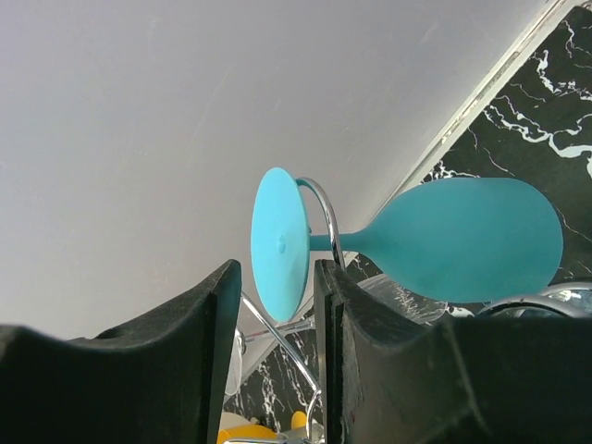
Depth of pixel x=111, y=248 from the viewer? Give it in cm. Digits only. 47.5
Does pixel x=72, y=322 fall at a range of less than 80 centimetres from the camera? yes
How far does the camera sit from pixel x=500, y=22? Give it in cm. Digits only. 41.3
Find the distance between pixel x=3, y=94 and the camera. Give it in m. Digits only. 0.305
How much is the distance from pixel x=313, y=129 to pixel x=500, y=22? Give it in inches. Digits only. 9.7
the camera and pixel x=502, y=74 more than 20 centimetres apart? yes
